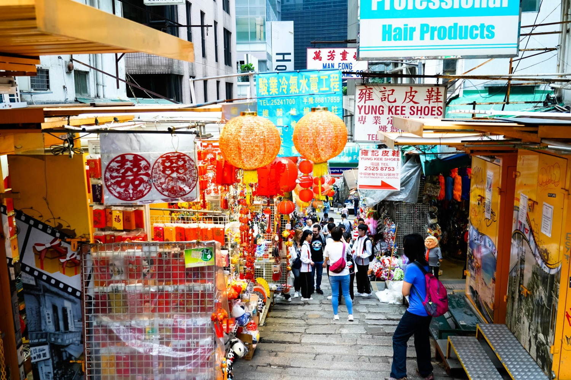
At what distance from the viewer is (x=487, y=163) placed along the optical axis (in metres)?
8.09

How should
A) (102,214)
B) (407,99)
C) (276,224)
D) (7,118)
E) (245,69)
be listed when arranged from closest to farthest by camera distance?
(7,118)
(102,214)
(407,99)
(276,224)
(245,69)

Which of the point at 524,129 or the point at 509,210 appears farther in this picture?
the point at 509,210

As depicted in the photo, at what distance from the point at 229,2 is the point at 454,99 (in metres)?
27.9

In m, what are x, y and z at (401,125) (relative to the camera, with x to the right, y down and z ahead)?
(1.66, -0.92, 6.25)

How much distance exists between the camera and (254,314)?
27.6 feet

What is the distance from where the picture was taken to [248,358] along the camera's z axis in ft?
24.7

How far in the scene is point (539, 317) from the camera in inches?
215

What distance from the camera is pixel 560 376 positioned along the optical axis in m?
4.94

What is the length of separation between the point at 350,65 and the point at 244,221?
10157mm

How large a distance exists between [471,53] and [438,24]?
746 millimetres

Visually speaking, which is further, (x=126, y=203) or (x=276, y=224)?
(x=276, y=224)

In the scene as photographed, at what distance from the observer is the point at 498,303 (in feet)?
23.8

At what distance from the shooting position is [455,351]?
255 inches

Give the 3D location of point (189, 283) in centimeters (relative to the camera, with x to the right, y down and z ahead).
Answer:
(-105, 103, 479)

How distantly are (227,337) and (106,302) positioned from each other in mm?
1538

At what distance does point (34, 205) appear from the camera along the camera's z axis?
4.81 metres

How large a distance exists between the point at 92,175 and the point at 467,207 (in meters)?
10.7

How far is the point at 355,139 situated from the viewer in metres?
8.91

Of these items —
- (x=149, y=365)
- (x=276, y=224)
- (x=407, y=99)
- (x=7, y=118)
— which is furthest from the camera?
(x=276, y=224)

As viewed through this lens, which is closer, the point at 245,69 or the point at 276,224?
the point at 276,224

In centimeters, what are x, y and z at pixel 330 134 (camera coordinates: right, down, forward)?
(67, -83, 654)

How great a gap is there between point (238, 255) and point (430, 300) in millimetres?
3582
